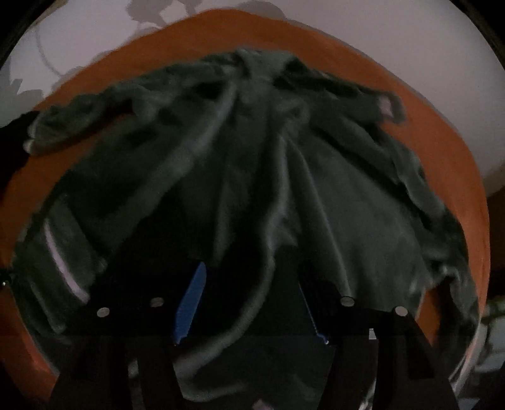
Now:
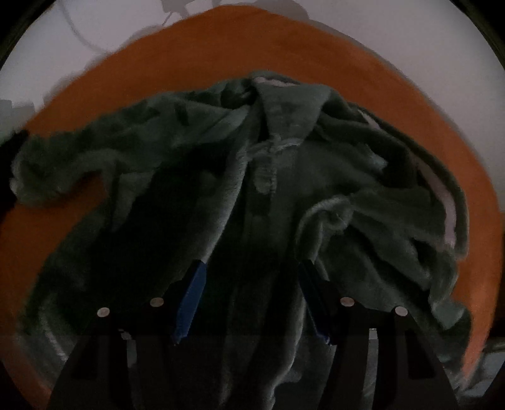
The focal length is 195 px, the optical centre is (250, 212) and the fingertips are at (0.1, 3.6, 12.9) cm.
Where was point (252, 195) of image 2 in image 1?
[242, 104]
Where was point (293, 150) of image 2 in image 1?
[266, 83]
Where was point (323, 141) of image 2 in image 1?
[289, 87]
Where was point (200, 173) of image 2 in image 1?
[204, 96]
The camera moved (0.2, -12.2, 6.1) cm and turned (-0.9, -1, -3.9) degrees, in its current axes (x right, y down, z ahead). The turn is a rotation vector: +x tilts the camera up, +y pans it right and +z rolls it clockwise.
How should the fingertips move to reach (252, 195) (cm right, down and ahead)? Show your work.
In image 1: (242, 104)
Lens distortion: too large to triangulate
Depth ≈ 14.8 cm
Right of the camera = (x − centre x) × depth / focal length = (252 − 250) × 14.8 / 195 = 0.2 cm
Down from the camera = (y − centre y) × depth / focal length = (195 − 212) × 14.8 / 195 = -1.3 cm
Offset = (right, down, depth) − fingertips = (0.2, -1.3, 14.8) − (0.1, 3.6, 12.9) = (0.1, -4.9, 1.9) cm
Would the fingertips close on that exact spot? no
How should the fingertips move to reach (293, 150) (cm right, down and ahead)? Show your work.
In image 1: (266, 83)
Lens distortion: too large to triangulate
Depth ≈ 15.7 cm
Right of the camera ≈ 3.6 cm
Down from the camera ≈ -5.2 cm
Offset = (right, down, depth) − fingertips = (3.6, -5.2, 15.7) − (0.1, 3.6, 12.9) = (3.5, -8.8, 2.8) cm
Would the fingertips close on that exact spot? no
